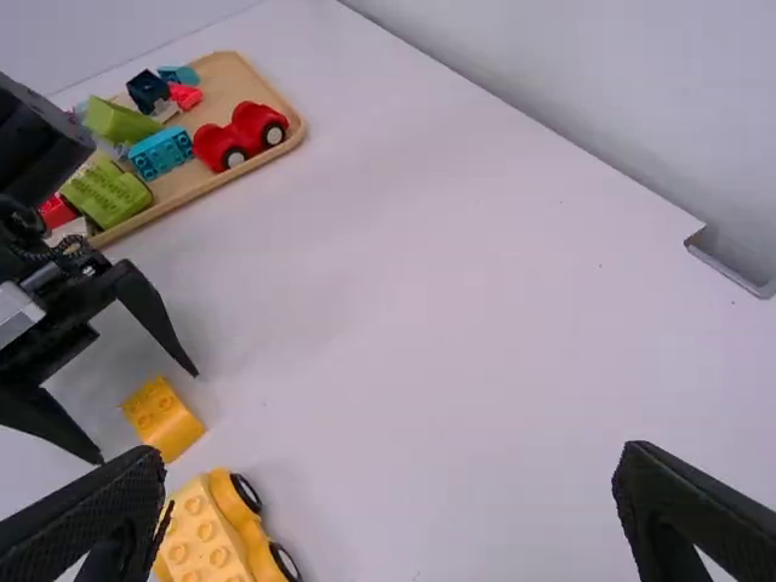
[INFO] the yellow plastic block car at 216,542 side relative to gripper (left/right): left
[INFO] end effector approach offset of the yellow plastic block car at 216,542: 90 millimetres
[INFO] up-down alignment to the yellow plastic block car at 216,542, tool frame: 144 millimetres down
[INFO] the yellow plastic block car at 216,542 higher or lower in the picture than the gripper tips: lower
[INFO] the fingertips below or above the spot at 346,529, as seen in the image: above
